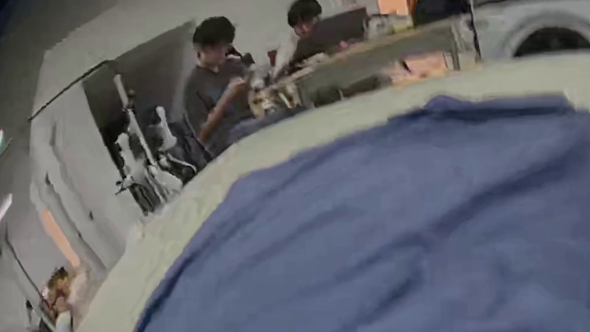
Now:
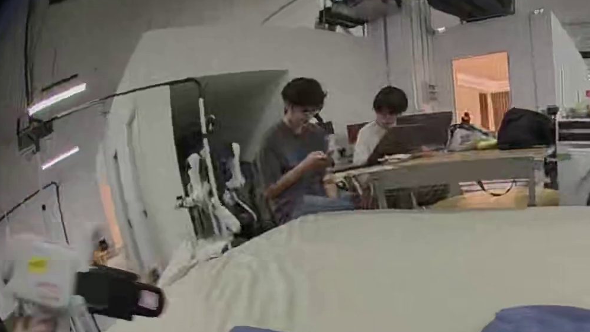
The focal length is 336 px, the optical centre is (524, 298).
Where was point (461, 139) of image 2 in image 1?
[377, 27]
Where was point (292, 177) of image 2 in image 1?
[219, 112]
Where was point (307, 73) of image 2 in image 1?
[214, 13]
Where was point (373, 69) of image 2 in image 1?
out of view
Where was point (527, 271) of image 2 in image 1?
hidden
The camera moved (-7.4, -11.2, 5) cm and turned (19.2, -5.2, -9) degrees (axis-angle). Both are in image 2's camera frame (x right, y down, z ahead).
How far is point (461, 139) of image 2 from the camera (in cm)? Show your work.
Match in image 1: (377, 27)
Lens distortion: too large to triangulate
Estimated depth ≈ 138.4 cm
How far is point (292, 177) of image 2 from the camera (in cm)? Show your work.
Match in image 1: (219, 112)
Lens distortion: too large to triangulate
Estimated depth ≈ 141.3 cm
